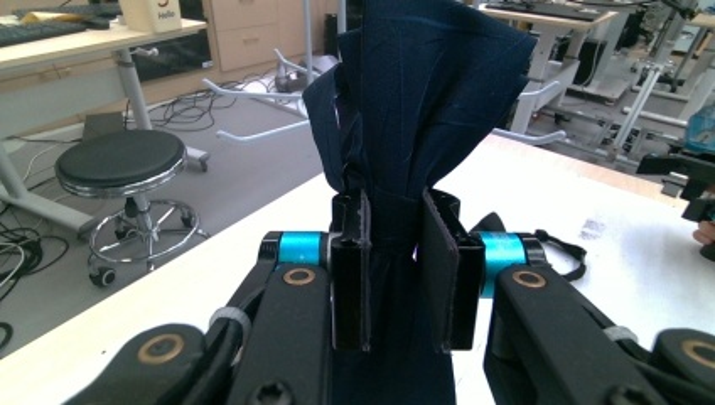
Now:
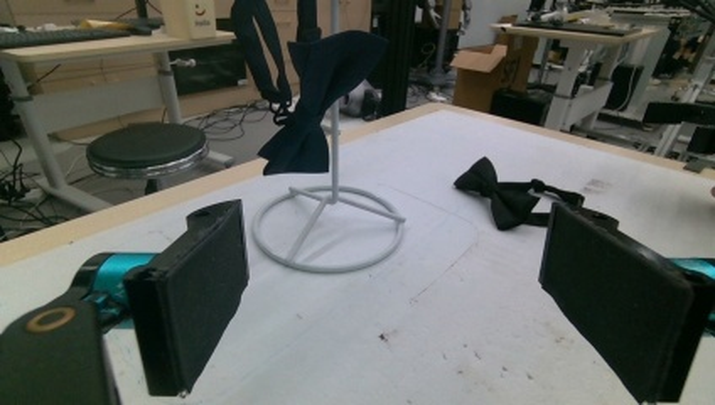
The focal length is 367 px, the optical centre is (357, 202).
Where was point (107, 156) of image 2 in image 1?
[79, 174]
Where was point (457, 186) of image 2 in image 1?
hidden
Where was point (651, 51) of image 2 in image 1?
[614, 27]
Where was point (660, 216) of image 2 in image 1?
[650, 264]
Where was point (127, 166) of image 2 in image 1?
[103, 185]
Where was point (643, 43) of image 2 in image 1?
[608, 21]
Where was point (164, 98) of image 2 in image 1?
[126, 92]
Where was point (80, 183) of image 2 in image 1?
[40, 187]
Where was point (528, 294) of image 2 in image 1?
hidden
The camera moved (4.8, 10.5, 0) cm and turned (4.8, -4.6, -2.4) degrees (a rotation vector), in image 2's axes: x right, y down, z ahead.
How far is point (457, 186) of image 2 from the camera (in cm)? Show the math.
In image 1: hidden, so can't triangulate
Depth ~ 41.1 cm
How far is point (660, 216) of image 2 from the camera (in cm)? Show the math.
In image 1: (650, 264)
Lens distortion: small
With the camera's turn undone = (650, 264) rotated by (-4.8, 4.6, 2.4) degrees = (705, 316)
Shift in y = 316 - 216 = 100 px
Pixels from centre = 316 - 202 = 114 px
Depth = (focal length * move down - pixels from centre * move ahead) / shift = (367 * 10.5 - 114 * 0) / 100 = (3853.5 - 0) / 100 = 3853.5 / 100 = 38.5 cm
